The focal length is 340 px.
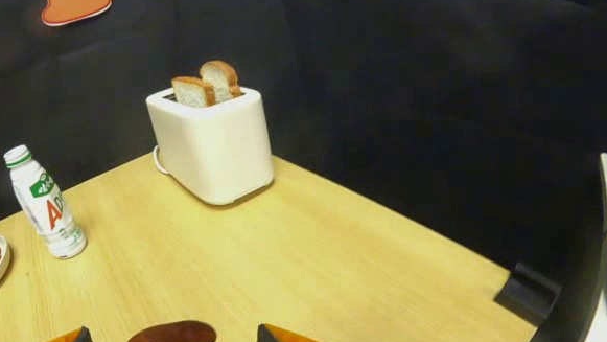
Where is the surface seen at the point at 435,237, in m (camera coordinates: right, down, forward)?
(0.169, 0.085, 0.386)

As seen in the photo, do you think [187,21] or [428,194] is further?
[428,194]

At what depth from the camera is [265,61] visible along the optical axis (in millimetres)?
847

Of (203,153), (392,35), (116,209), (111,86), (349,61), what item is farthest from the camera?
(349,61)

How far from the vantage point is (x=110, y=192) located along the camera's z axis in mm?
533

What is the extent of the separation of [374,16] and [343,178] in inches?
19.81

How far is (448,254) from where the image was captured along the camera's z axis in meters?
0.359

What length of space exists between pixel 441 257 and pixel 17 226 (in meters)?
0.693

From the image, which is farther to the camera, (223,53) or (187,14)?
(223,53)

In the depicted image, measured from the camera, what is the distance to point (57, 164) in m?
0.566

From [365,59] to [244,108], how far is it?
47.1 centimetres

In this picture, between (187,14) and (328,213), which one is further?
(187,14)

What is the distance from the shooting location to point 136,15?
57.9 centimetres

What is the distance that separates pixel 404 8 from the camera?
2.103ft

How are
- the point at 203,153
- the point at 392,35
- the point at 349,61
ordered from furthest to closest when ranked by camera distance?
1. the point at 349,61
2. the point at 392,35
3. the point at 203,153

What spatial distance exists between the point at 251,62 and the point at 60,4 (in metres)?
0.486

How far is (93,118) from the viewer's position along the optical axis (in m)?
0.592

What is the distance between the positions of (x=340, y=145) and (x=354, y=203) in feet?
1.612

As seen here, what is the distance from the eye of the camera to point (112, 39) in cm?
56.2

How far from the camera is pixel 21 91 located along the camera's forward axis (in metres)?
0.464

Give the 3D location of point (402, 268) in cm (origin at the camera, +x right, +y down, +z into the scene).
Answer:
(11.7, 11.4, 34.8)

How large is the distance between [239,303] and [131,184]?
0.376 meters

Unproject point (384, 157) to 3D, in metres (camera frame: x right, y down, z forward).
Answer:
(0.216, -0.040, 0.858)
